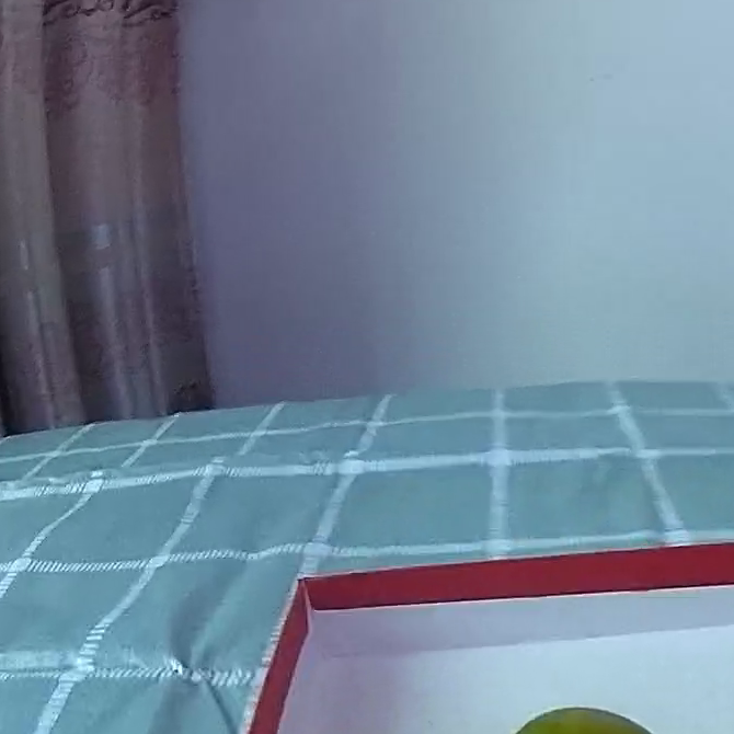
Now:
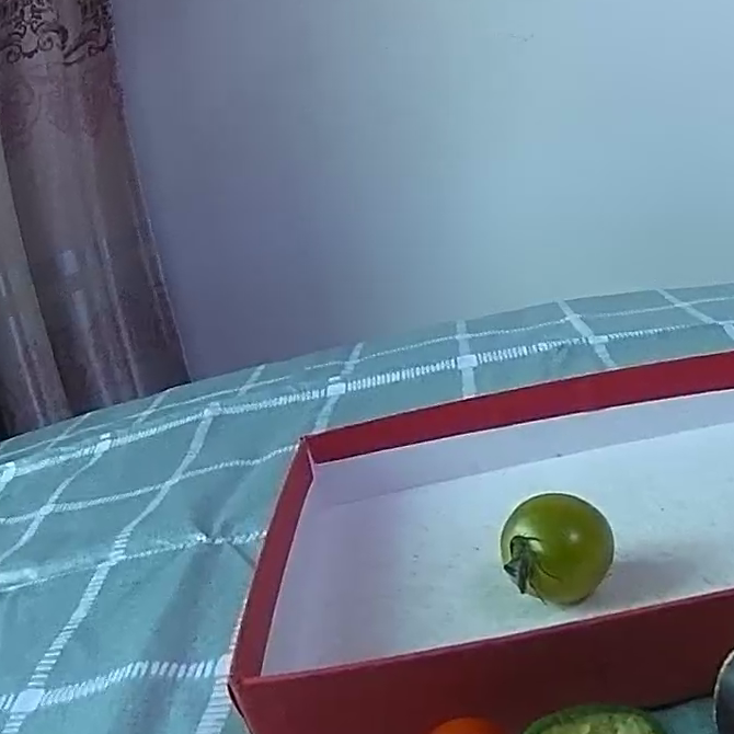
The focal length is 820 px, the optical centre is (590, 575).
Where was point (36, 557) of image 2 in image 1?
[1, 635]
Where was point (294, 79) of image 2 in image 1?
[359, 77]
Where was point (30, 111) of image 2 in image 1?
[80, 71]
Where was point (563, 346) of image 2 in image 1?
[609, 457]
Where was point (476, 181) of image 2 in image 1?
[534, 214]
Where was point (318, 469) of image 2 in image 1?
[316, 619]
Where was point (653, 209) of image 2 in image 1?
[715, 272]
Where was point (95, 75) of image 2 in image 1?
[155, 41]
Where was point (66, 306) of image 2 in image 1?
[91, 282]
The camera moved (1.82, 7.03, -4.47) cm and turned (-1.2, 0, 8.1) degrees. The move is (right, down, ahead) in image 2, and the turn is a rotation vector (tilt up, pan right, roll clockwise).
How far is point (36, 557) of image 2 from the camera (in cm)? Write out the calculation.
Same point in image 1: (1, 635)
Lens distortion: too large to triangulate
Depth by eye: about 36.0 cm
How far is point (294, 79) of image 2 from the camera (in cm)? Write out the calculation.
Same point in image 1: (359, 77)
Lens distortion: too large to triangulate
Depth by eye: about 102.7 cm
